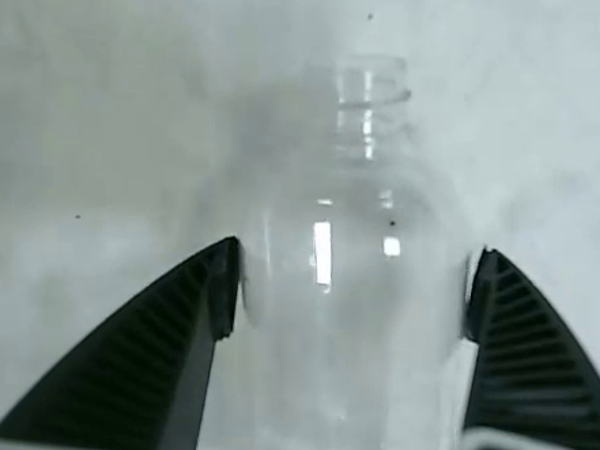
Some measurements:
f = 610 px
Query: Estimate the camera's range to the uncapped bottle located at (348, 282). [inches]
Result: 5.4
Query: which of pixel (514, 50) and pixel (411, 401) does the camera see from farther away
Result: pixel (411, 401)
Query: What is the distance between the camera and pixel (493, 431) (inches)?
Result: 3.4
